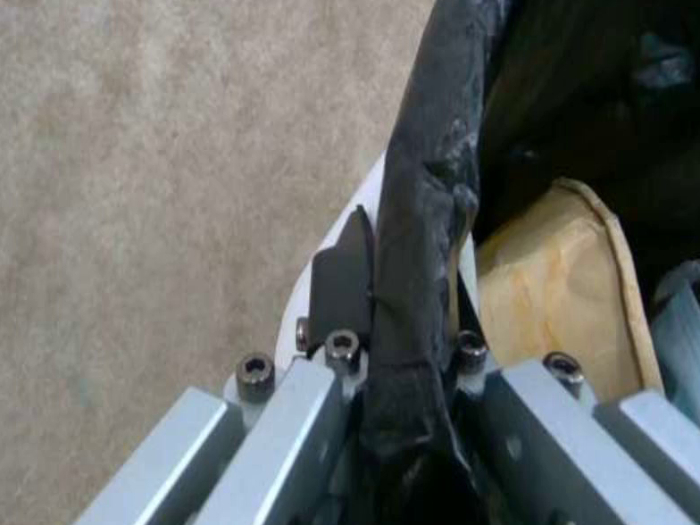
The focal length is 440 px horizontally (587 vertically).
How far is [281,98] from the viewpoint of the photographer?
23.48 inches

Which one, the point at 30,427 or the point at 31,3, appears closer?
the point at 30,427

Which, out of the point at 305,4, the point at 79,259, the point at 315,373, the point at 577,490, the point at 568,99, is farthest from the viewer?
the point at 305,4

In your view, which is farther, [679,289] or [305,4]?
[305,4]

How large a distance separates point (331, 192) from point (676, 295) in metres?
0.433

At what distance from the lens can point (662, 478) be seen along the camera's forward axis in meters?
0.073

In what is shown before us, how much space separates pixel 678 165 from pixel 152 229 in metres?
0.457

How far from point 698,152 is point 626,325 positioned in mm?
62

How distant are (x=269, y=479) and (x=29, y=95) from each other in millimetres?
537

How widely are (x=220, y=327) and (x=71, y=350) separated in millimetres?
141

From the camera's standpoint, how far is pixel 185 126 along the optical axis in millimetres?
524

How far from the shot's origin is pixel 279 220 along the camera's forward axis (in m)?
0.540

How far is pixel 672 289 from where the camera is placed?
0.198 meters

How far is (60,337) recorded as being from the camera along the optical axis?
405mm

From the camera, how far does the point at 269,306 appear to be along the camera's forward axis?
503 mm

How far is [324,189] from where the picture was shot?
1.909 feet

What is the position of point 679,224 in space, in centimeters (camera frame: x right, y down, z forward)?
(14.2, -1.2, 19.0)

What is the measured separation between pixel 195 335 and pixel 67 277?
5.15 inches

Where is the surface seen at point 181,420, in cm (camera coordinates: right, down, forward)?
(-3.2, 2.2, 8.1)

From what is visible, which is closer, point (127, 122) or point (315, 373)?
point (315, 373)

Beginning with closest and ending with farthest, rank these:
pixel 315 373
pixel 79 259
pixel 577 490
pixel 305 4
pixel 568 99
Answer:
pixel 577 490 → pixel 315 373 → pixel 568 99 → pixel 79 259 → pixel 305 4

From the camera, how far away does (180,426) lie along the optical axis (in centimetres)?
8.0

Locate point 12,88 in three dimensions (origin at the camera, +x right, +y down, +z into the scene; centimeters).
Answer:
(-36.5, -14.1, 44.9)
